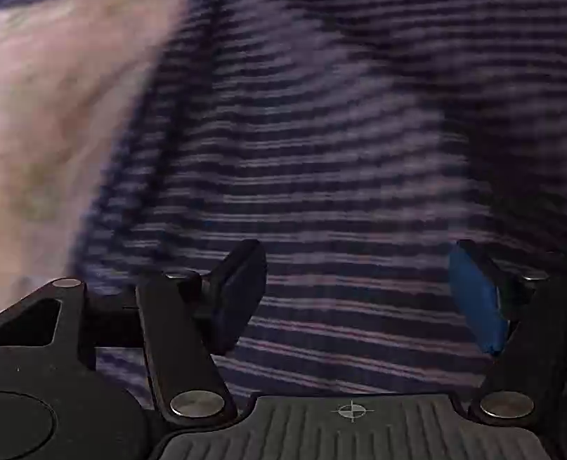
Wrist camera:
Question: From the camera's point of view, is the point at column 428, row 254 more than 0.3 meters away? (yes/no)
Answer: no

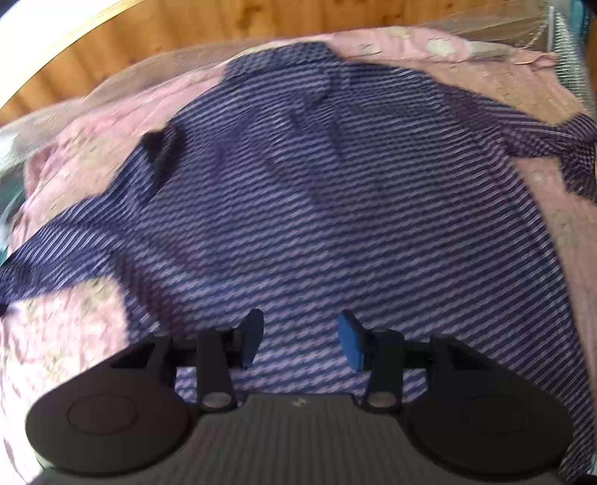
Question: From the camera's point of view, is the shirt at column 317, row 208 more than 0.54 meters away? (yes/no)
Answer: no

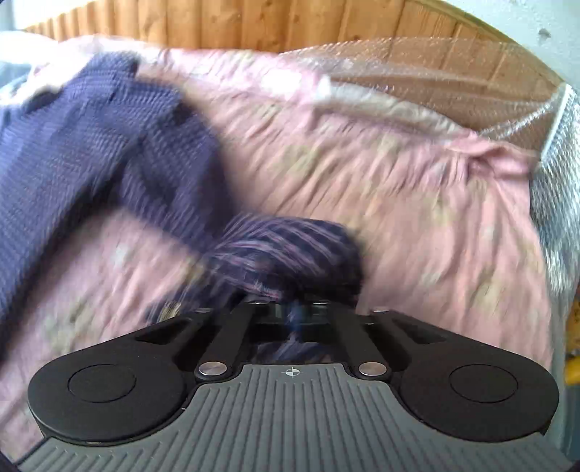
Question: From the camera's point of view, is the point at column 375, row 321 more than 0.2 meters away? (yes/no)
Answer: no

